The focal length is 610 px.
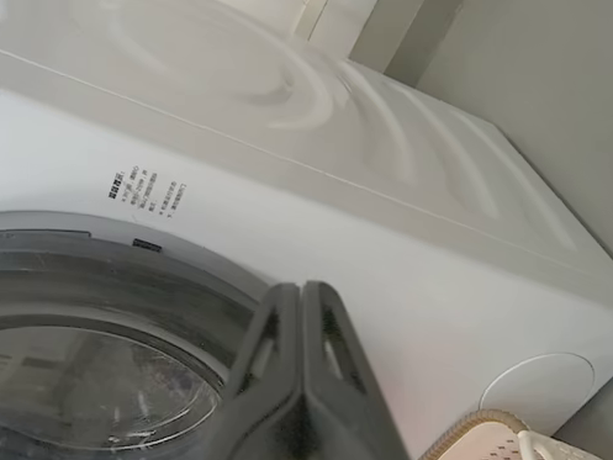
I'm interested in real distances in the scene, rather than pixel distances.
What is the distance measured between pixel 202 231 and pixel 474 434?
321 millimetres

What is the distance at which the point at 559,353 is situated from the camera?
1.770 ft

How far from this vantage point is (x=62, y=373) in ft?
1.730

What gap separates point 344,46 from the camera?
140.7cm

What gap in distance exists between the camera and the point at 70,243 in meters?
0.393

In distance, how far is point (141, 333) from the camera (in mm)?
445

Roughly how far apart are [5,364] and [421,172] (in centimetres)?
41.5

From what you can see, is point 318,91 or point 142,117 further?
point 318,91

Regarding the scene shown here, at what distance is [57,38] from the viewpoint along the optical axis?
18.10 inches

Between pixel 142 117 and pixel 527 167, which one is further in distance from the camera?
pixel 527 167

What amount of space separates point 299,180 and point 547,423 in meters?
0.356

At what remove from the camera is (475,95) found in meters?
1.024

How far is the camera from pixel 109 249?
0.398m

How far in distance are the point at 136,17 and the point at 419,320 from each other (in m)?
0.399

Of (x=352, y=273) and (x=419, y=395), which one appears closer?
(x=352, y=273)

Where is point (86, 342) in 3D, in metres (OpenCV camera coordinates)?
(-0.187, 0.095, 0.500)

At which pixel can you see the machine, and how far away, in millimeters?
(233, 131), 468 millimeters

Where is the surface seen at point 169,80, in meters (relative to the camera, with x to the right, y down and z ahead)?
(-0.113, -0.122, 0.494)
